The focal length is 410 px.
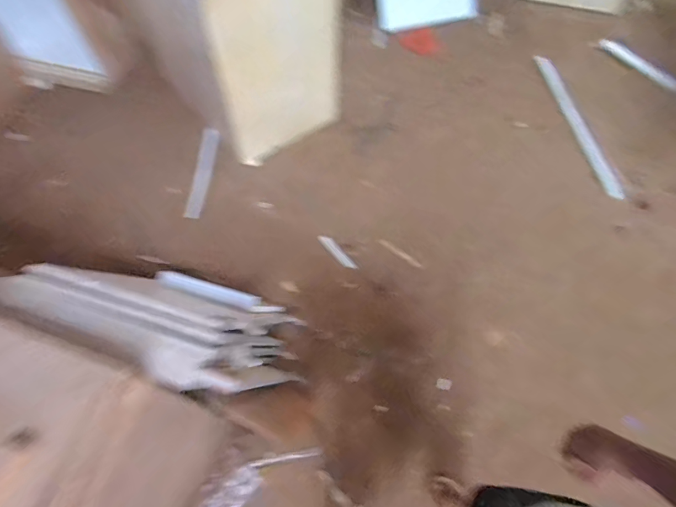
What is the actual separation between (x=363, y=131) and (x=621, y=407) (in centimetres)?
164.9

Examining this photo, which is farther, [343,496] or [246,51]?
[246,51]

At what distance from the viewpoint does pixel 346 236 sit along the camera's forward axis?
1.833 m

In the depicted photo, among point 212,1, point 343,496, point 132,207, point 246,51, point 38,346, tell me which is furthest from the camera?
point 132,207

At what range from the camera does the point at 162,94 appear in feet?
7.600

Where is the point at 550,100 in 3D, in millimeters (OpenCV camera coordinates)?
(1175, -848, 2256)

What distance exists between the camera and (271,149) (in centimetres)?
200.5

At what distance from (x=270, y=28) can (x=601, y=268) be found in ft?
5.760

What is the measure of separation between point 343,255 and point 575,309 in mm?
976

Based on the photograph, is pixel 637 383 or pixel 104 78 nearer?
pixel 637 383

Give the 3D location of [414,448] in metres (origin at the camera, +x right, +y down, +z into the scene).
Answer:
(0.275, 0.700, 1.467)

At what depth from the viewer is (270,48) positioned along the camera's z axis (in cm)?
172.5

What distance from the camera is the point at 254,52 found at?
1.688m

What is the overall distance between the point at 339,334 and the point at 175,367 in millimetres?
944

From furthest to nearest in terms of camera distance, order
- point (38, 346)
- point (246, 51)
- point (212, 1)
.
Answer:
point (246, 51) > point (212, 1) > point (38, 346)

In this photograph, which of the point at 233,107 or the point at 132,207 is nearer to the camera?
the point at 233,107

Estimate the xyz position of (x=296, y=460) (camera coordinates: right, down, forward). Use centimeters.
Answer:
(-13.7, 69.0, 136.1)

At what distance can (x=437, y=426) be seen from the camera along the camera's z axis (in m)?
1.532

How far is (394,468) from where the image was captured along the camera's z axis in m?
1.419

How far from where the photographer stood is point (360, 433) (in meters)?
1.471

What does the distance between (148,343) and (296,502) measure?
86.5 cm

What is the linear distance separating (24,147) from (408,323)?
2.123 m

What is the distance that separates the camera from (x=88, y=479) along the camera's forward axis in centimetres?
63.6
